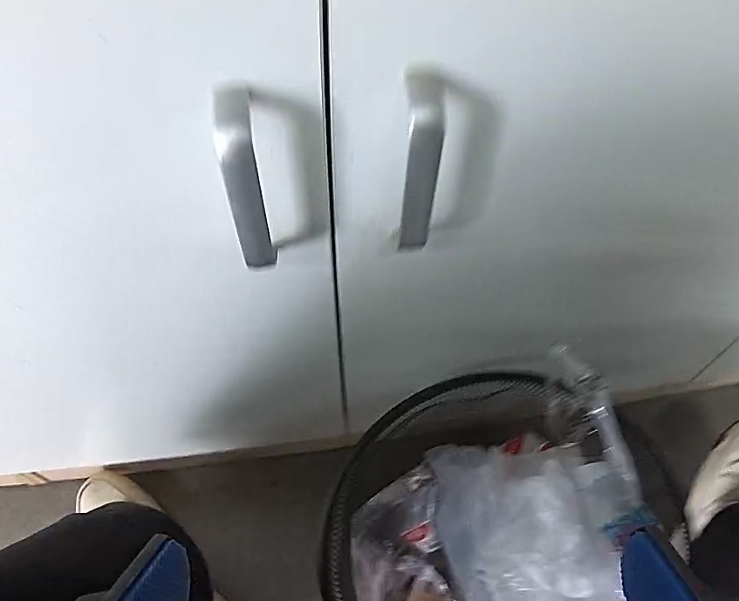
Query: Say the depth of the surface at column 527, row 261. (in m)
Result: 0.312 m
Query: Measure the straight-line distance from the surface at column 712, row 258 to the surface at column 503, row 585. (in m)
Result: 0.268 m
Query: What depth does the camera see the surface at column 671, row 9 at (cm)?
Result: 16.2 cm
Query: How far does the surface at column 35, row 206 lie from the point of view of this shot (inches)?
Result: 8.4 in
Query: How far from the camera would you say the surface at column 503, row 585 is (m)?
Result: 0.296 m
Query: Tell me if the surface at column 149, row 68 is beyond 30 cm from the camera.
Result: Nope
